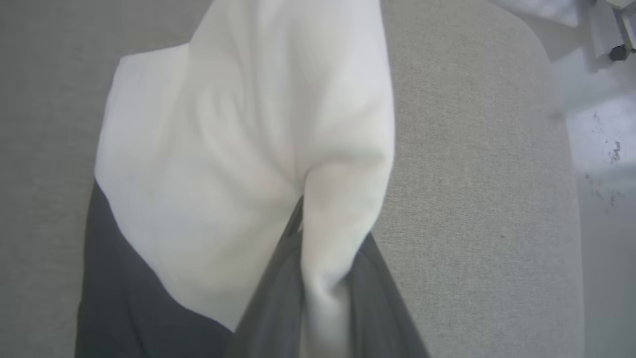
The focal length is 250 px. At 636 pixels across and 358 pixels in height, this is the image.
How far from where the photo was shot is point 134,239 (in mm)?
146

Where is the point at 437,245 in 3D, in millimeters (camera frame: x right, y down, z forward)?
(94, 53, 191)

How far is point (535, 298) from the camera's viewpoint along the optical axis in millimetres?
205

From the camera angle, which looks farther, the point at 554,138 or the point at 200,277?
the point at 554,138

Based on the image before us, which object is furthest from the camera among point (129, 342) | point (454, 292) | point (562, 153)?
point (562, 153)

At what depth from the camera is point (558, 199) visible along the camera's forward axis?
0.754 ft

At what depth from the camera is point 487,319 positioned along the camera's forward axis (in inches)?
7.57

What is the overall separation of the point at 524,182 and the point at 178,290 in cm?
29.4

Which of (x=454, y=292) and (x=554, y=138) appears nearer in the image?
(x=454, y=292)

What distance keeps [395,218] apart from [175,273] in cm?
15.2

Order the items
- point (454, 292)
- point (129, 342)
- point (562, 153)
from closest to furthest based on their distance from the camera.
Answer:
1. point (129, 342)
2. point (454, 292)
3. point (562, 153)

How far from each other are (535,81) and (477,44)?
3.18 inches

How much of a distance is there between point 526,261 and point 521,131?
124mm

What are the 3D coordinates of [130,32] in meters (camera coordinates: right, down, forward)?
(-0.135, -0.104, 0.171)

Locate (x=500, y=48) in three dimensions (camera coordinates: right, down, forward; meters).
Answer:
(0.197, -0.139, 0.258)

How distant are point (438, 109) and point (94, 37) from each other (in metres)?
0.273

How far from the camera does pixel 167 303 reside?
143mm

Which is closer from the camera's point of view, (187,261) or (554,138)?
(187,261)

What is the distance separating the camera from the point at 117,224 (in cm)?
14.6

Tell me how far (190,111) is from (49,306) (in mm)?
139

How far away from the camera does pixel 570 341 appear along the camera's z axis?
0.206 meters

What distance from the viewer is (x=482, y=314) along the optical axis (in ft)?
0.630

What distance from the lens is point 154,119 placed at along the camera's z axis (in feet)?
0.510
